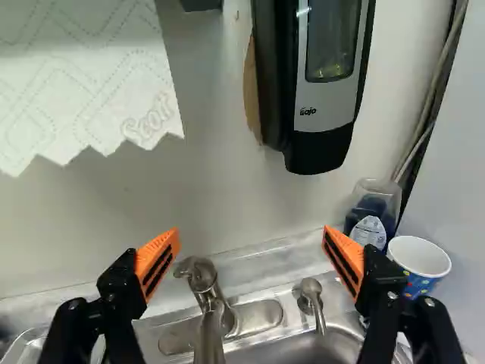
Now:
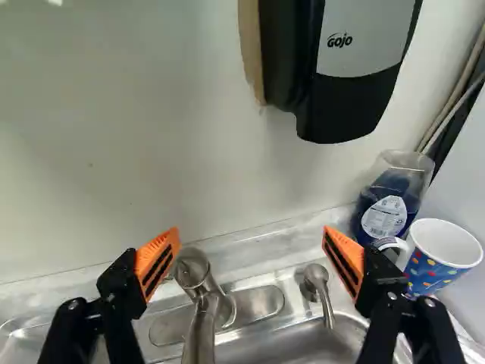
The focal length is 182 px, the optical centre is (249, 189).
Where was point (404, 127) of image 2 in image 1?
[378, 160]
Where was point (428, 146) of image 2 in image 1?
[399, 175]
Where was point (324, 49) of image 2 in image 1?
[298, 116]
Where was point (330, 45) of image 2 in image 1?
[301, 114]
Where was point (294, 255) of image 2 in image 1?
[291, 272]
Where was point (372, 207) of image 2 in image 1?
[356, 226]
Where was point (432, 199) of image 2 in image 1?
[408, 219]
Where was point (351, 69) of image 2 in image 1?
[318, 127]
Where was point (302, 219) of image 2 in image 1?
[298, 238]
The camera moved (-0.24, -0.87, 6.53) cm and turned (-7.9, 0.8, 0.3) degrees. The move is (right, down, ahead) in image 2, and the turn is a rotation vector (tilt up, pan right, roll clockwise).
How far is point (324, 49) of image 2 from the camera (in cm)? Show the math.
Same point in image 1: (298, 116)
Lens distortion: small
Corrected for the turn = (298, 116) rotated by (7.9, -0.8, -0.3) degrees = (298, 85)
Parallax in y = 85 - 49 = 36 px
Pixels from centre = 85 - 189 = -104 px
Depth = (focal length × move down - pixels from centre × move ahead) / parallax = (182 × (-0.87) - (-104) × 6.53) / 36 = (-158.34 - (-679.12)) / 36 = 520.78 / 36 = 14.5 cm
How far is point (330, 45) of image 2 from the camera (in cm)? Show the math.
Same point in image 1: (301, 114)
Lens distortion: small
Corrected for the turn = (301, 114) rotated by (7.9, -0.8, -0.3) degrees = (301, 83)
Parallax in y = 83 - 45 = 38 px
Pixels from centre = 83 - 189 = -106 px
Depth = (focal length × move down - pixels from centre × move ahead) / parallax = (182 × (-0.87) - (-106) × 6.53) / 38 = (-158.34 - (-692.18)) / 38 = 533.84 / 38 = 14.0 cm
